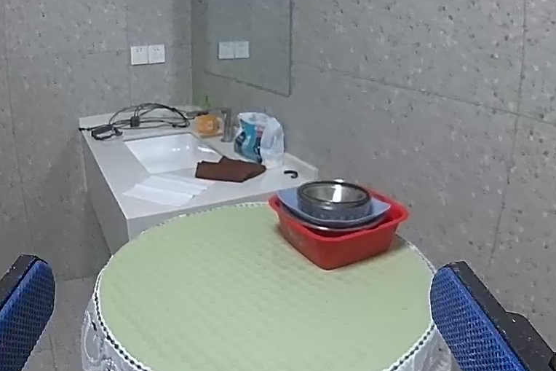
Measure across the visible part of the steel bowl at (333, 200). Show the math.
Physical span ≈ 13.5 cm
Edge pixels: (298, 200), (371, 200)
Span in the image = 371 - 298 = 73 px
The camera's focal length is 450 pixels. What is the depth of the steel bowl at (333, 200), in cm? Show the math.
Depth = focal length × physical span / span in the image = 450 × 13.5 / 73 = 83.2 cm
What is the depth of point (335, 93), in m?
1.26
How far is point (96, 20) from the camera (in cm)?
200.7
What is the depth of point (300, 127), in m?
1.45
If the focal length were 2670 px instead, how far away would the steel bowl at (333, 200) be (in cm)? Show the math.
Depth = focal length × physical span / span in the image = 2670 × 13.5 / 73 = 493.8 cm
